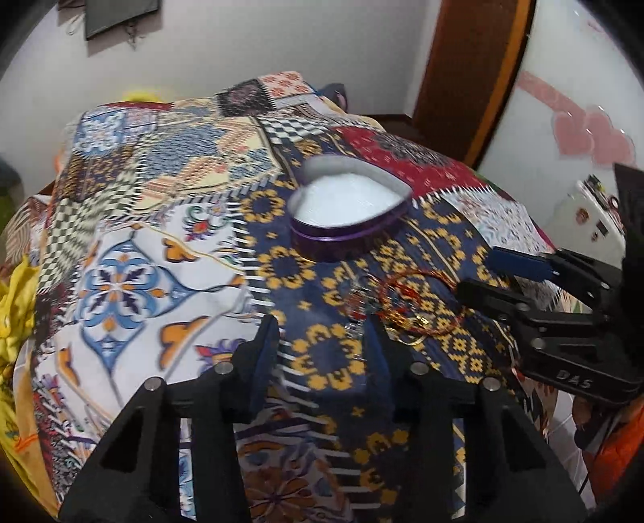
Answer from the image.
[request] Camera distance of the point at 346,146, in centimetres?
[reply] 28.4
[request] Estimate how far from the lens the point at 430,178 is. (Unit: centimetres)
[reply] 24.9
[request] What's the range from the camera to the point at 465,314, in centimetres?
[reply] 14.8
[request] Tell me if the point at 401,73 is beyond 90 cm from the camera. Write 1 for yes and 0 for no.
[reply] 1
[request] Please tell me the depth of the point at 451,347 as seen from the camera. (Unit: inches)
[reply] 5.2
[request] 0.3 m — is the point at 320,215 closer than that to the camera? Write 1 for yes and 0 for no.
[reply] 1
